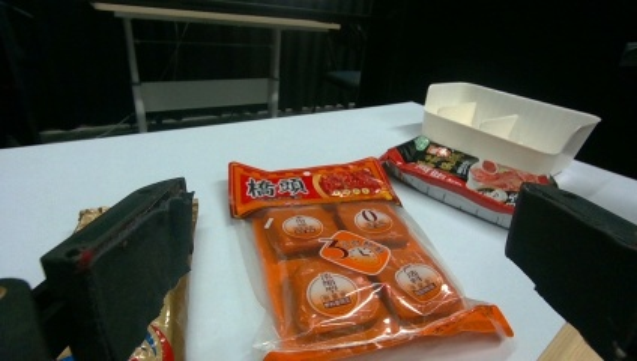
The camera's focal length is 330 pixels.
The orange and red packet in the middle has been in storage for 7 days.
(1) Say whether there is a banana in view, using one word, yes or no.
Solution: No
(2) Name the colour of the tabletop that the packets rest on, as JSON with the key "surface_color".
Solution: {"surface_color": "white"}
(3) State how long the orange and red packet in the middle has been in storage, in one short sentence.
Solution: It has been in storage for 7 days.
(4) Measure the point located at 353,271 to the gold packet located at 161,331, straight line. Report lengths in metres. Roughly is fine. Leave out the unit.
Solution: 0.13
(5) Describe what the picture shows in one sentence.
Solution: Several food packets, including a large orange and red one in the middle, lie on a table near a cream-coloured divided container, with dark gripper fingers at the sides.
